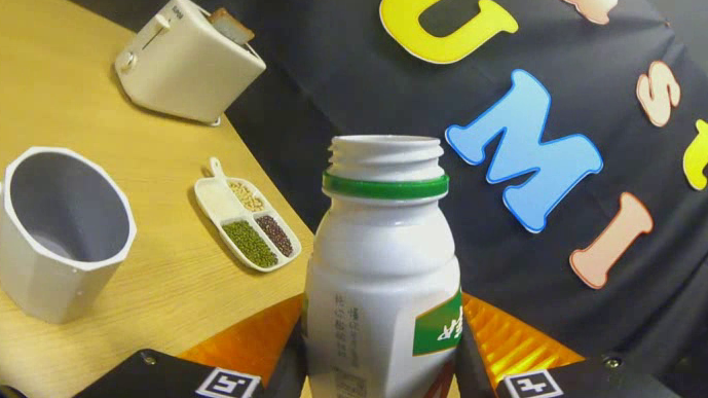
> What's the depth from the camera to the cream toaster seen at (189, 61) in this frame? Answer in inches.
15.7
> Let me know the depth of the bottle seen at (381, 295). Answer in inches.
3.7
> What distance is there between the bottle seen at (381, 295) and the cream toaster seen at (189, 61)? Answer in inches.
18.1
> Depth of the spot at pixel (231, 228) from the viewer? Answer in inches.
15.8
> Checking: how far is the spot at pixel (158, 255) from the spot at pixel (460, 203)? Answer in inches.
23.8
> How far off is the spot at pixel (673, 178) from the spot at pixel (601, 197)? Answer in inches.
11.2
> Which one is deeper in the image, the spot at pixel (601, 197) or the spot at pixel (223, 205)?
spot at pixel (601, 197)
